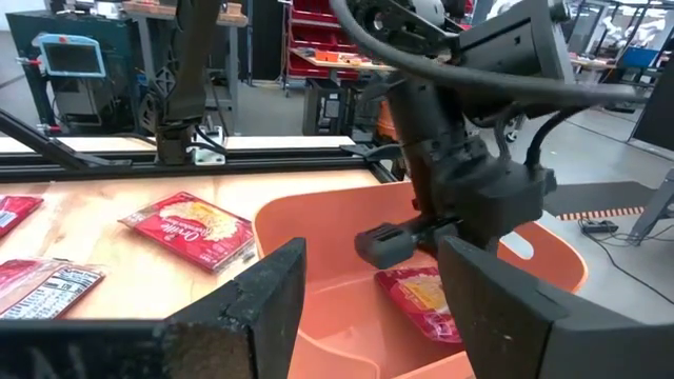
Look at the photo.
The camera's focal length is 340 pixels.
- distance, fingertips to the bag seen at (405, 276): 302 millimeters
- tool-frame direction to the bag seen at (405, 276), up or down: down
